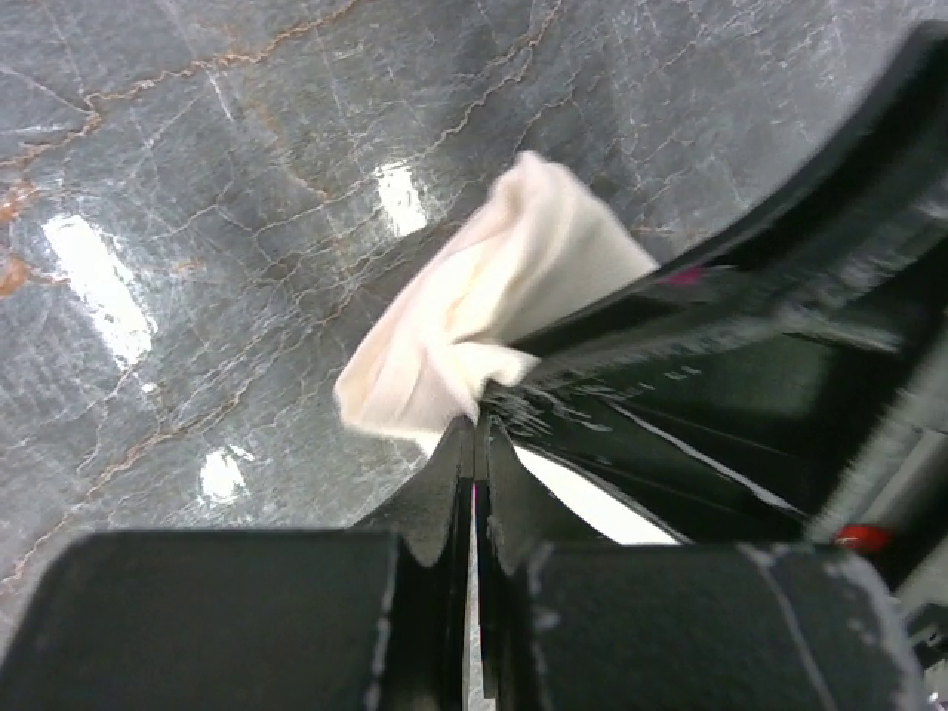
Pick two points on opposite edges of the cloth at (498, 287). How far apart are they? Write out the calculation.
True size ≈ 9.3 cm
Edge pixels: (343, 421), (598, 201)
Size in the image = sqrt((598 - 343)^2 + (421 - 201)^2) = 337 px
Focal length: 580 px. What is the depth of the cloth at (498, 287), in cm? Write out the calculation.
Distance = focal length * true size / size in the image = 580 * 9.3 / 337 = 16.0 cm
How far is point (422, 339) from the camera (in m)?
0.145
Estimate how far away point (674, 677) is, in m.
0.030
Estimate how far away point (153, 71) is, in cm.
12.2
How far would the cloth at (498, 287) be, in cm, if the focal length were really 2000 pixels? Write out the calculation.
Distance = focal length * true size / size in the image = 2000 * 9.3 / 337 = 55.2 cm
